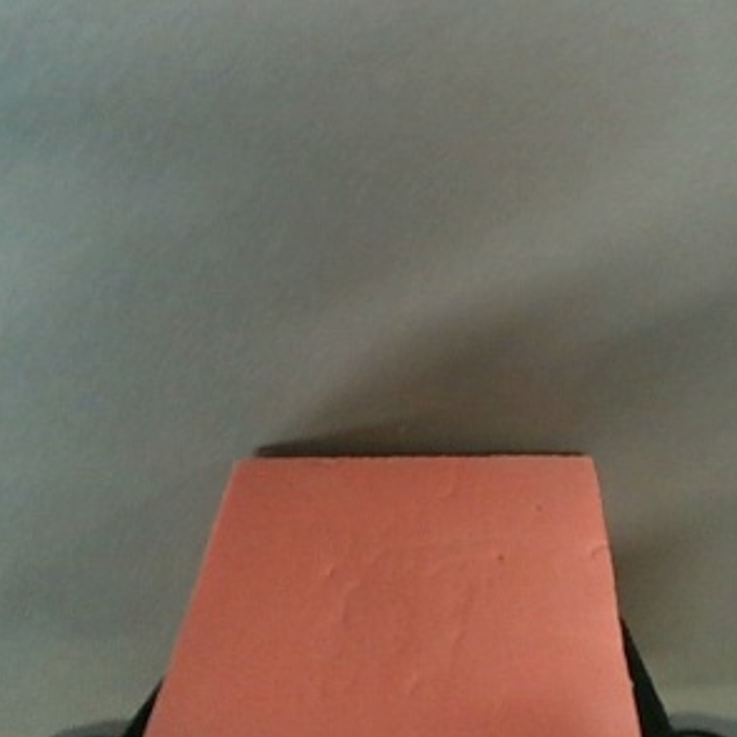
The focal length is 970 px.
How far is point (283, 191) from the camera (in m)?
0.141
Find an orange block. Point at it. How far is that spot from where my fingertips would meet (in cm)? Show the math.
Where the fingertips would meet: at (414, 655), depth ≈ 16.4 cm
Orange block: at (398, 700), depth ≈ 11.2 cm
Forward = object depth - fingertip depth = 11.2 - 16.4 = -5.2 cm
Right of the fingertips ≈ 0.2 cm
Down from the fingertips ≈ -1.4 cm
Distance = √(forward² + right² + down²) = √((-5.2)² + 0.2² + (-1.4)²) = 5.4 cm
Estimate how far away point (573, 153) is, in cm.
13.8
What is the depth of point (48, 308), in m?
0.151
